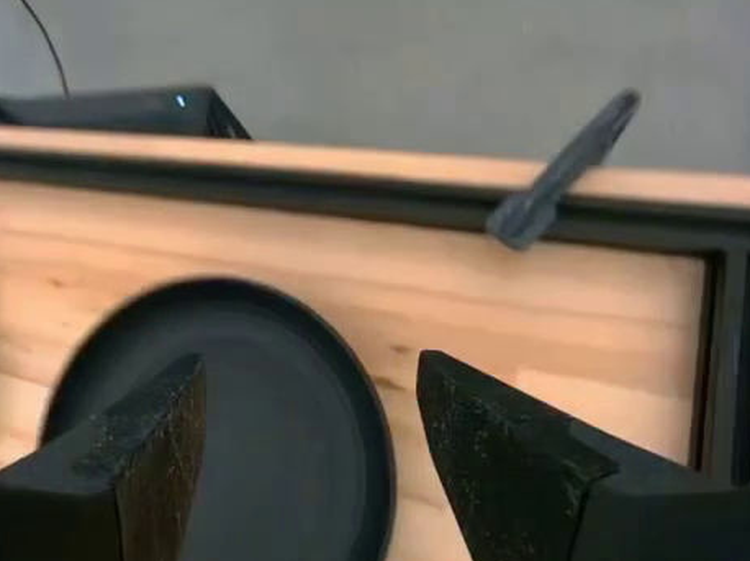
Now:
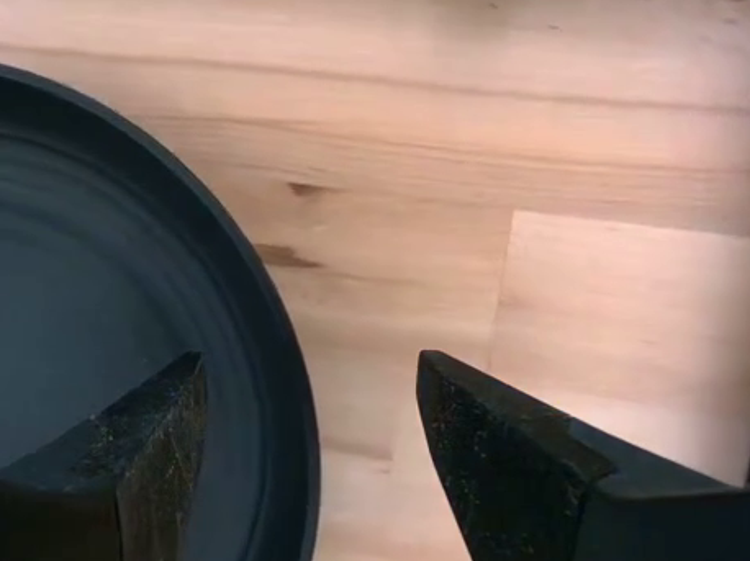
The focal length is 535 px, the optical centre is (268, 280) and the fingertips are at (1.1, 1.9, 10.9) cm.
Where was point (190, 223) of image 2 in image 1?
[339, 361]
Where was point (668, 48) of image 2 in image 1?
[607, 287]
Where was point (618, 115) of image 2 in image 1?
[578, 319]
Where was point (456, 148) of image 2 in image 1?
[486, 332]
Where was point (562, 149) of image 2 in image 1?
[547, 336]
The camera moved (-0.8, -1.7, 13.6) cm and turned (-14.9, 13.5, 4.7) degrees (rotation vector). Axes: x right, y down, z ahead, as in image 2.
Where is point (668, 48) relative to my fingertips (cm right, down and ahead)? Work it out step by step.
Match in image 1: (607, 287)
Lens distortion: small
Without the rotation = (607, 287) rotated by (14.9, -13.5, -4.7) degrees = (453, 130)
Disparity in x = 453 − 668 = -215 px
Pixels from centre = 453 − 268 = 185 px
Depth = (focal length × move right − pixels from centre × move ahead) ÷ disparity = (535 × (-0.8) − 185 × 13.6) ÷ (-215) = (-428 − 2516) ÷ (-215) = -2944 ÷ (-215) = 13.7 cm
Right of the camera ≈ 10.4 cm
Down from the camera ≈ -6.1 cm
From the fingertips = (right, down, depth) − fingertips = (10.4, -6.1, 13.7) − (1.1, 1.9, 10.9) = (9.3, -8.0, 2.8) cm
Between the fingers? no
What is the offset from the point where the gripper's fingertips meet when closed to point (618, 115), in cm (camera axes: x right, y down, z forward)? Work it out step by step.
Match in image 1: (578, 319)
Lens distortion: small
Without the rotation = (578, 319) rotated by (14.9, -13.5, -4.7) degrees = (428, 162)
Disparity in x = 428 − 618 = -190 px
Pixels from centre = 428 − 268 = 160 px
Depth = (focal length × move right − pixels from centre × move ahead) ÷ disparity = (535 × (-0.8) − 160 × 13.6) ÷ (-190) = (-428 − 2176) ÷ (-190) = -2604 ÷ (-190) = 13.7 cm
Right of the camera ≈ 9.1 cm
Down from the camera ≈ -4.3 cm
From the fingertips = (right, down, depth) − fingertips = (9.1, -4.3, 13.7) − (1.1, 1.9, 10.9) = (8.0, -6.2, 2.8) cm
Between the fingers? no
